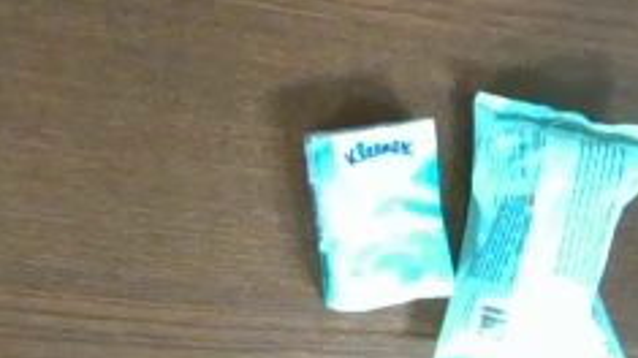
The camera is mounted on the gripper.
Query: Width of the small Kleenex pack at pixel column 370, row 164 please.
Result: I'd estimate 0.051m.
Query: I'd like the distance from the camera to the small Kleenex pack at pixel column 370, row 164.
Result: Looks like 0.361m.
